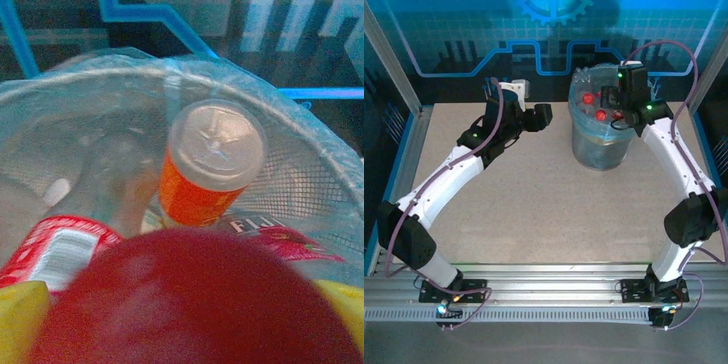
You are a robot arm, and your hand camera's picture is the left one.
Q1. Is the bin at [336, 174] leftward or rightward of the gripper?
A1. It's right for the bin at [336, 174].

Q2. Compute the up-down displacement of the bin at [336, 174] from the gripper's pointing axis in the tool frame.
A2. The bin at [336, 174] is 6 millimetres up.

Q3. distance from camera to the bin at [336, 174]?
A3. It's about 160 millimetres away.

